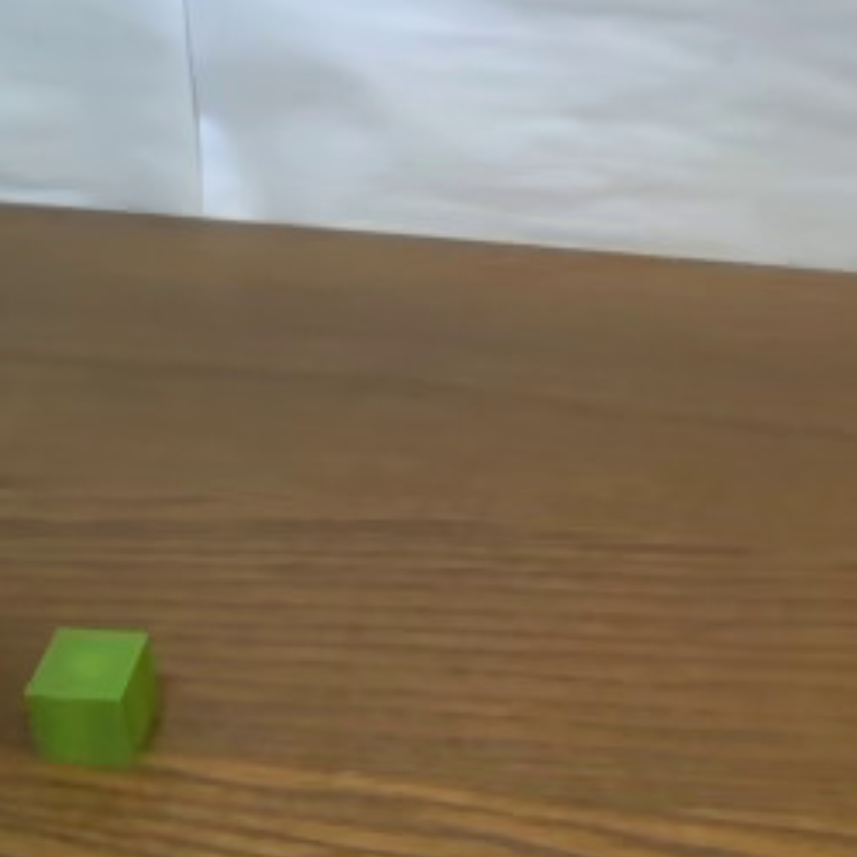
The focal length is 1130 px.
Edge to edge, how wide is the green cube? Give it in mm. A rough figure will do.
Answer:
34
